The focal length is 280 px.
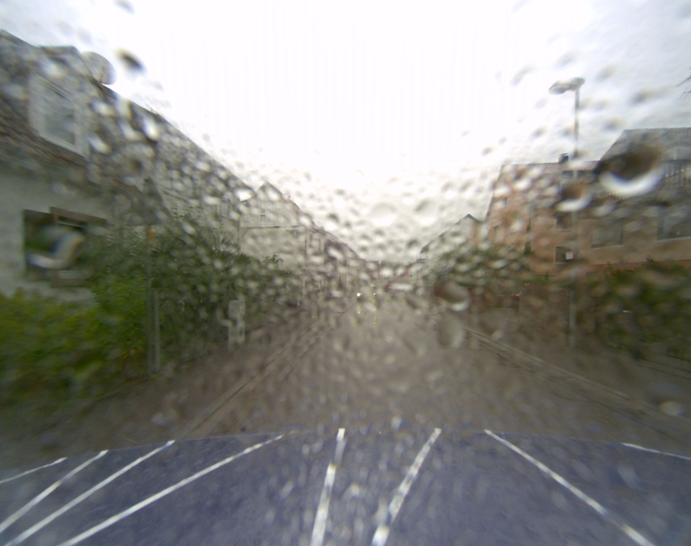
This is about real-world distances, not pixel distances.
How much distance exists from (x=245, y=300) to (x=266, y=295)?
14.3 ft

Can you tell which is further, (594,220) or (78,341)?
(594,220)

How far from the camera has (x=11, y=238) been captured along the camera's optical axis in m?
4.79

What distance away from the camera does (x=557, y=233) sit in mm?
23499

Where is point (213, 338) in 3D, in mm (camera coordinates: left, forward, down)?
(3229, 6823, 1588)

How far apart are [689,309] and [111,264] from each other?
12872 mm

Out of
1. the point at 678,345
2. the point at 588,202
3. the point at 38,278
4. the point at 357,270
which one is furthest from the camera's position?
the point at 357,270

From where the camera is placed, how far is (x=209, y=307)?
20.3 ft

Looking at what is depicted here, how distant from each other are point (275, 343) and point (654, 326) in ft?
31.2

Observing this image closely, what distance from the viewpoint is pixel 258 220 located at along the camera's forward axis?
25.5 meters

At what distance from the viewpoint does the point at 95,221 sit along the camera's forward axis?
6.41 meters

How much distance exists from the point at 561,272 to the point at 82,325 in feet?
94.6

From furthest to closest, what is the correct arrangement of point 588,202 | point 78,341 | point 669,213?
point 588,202 > point 669,213 > point 78,341

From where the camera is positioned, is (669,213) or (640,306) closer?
(640,306)

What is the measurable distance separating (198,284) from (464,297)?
507 inches

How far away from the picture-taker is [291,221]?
81.8 ft

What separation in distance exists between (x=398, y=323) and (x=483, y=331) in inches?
127

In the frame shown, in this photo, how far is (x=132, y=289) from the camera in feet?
15.3

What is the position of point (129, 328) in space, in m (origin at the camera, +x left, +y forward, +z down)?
(3.21, 4.14, 0.82)

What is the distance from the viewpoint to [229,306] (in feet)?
22.3

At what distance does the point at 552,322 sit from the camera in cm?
765

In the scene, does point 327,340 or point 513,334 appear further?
point 513,334

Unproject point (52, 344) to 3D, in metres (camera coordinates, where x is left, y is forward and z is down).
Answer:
(3.47, 3.28, 0.84)
